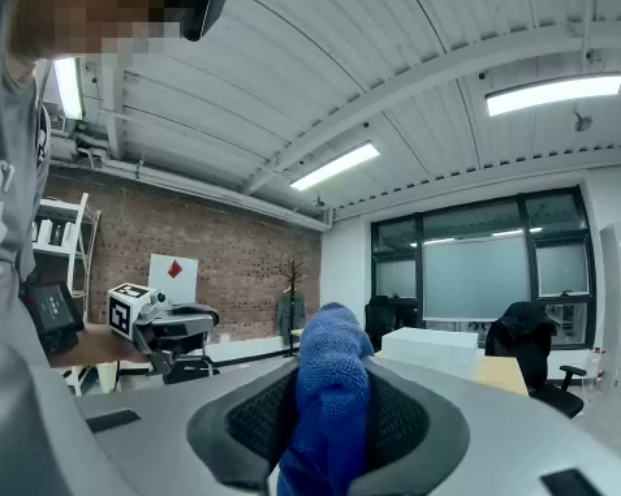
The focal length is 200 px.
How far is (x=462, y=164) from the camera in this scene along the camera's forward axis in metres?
2.193

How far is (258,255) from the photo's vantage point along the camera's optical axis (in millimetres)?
3460

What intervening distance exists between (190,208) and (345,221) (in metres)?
2.877

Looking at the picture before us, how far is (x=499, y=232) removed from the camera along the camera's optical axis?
2.287 metres

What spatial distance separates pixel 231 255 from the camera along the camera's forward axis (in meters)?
3.128

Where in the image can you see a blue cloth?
(326, 432)

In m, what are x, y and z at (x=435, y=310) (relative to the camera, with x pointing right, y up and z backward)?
(2.050, -1.015, -2.770)

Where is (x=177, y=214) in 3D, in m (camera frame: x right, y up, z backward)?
(-1.953, 0.516, -2.654)

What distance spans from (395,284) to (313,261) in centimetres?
178.9

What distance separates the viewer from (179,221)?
2659mm

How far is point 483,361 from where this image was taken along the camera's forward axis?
901mm

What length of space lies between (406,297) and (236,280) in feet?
9.685

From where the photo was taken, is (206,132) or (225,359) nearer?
(206,132)

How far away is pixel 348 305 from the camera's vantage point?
3700 mm

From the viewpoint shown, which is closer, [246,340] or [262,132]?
[262,132]

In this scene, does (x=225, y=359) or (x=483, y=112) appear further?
(x=225, y=359)

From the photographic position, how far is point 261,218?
11.755 ft

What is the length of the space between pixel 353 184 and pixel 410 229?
4.558ft
